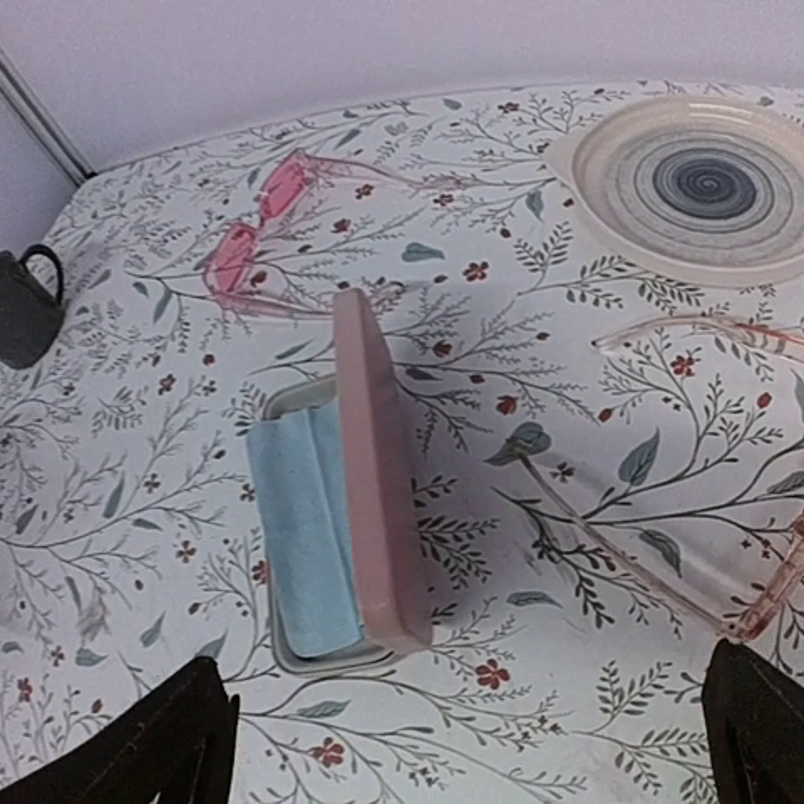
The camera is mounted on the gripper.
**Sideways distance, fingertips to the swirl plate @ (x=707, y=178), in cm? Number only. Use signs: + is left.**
-16.4

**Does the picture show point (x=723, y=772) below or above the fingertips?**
below

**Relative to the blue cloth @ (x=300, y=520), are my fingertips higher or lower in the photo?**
lower

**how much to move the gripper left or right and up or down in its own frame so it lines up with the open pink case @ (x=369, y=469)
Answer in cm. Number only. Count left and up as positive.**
+3.4, -2.4

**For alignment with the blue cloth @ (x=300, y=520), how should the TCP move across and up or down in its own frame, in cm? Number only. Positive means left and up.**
+8.6, -9.5

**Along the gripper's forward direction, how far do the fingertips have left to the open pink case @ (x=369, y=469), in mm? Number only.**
113

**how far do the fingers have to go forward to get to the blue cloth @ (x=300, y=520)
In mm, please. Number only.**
175

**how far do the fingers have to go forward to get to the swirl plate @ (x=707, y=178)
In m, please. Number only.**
0.306

